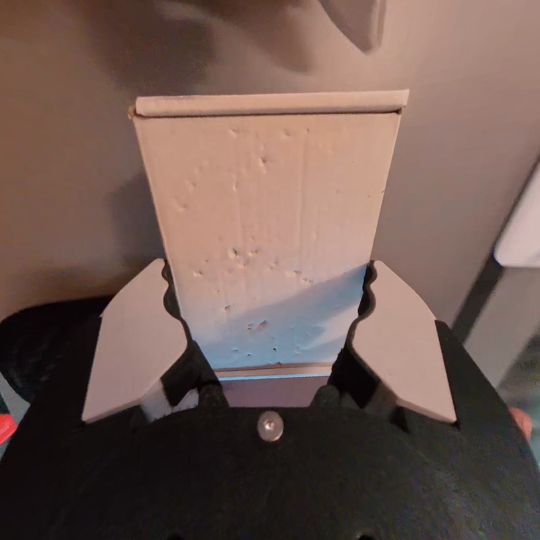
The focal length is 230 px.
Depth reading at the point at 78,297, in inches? 8.4 in
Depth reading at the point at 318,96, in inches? 3.4 in
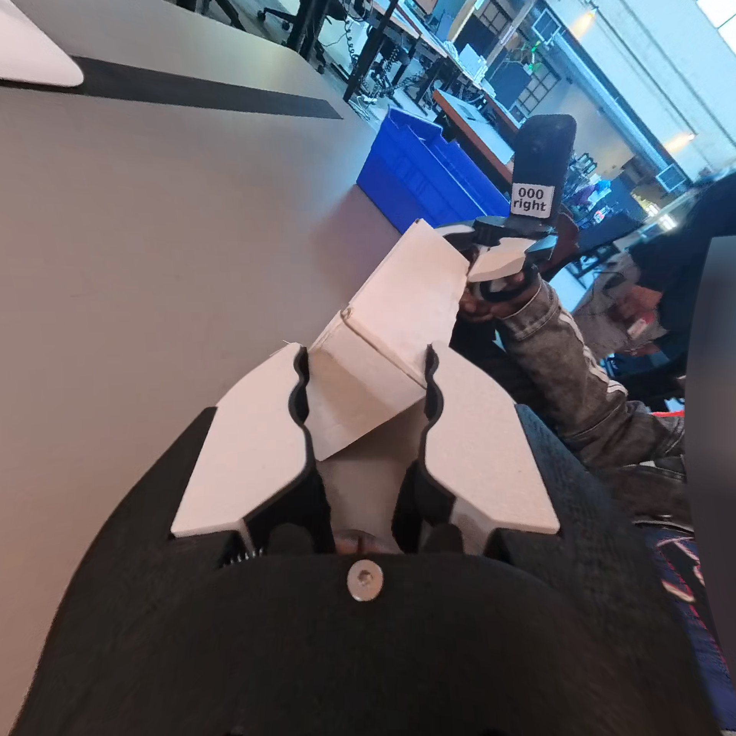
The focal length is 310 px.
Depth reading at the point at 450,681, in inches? 1.6 in
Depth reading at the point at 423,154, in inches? 15.4 in
